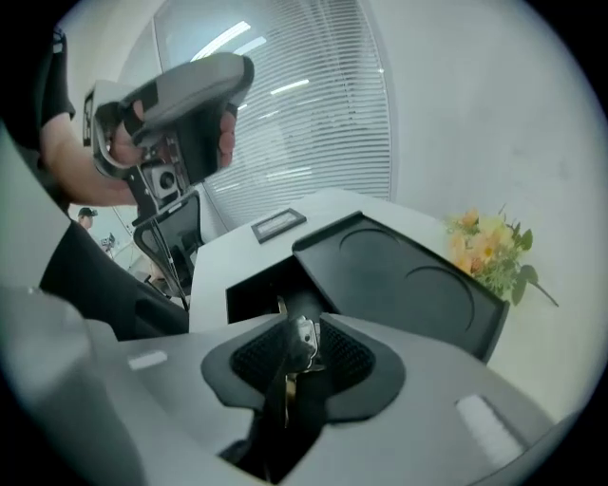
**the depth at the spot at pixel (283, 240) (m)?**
The spot at pixel (283, 240) sits about 0.363 metres away.

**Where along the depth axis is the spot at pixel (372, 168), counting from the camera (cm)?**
Roughly 57.0 centimetres from the viewpoint.

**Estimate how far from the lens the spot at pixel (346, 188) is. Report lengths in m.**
It's 0.663 metres away.

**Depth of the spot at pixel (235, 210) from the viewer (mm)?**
Somewhere near 912 millimetres.

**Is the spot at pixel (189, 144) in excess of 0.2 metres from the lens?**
No

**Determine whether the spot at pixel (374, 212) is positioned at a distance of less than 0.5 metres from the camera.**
Yes

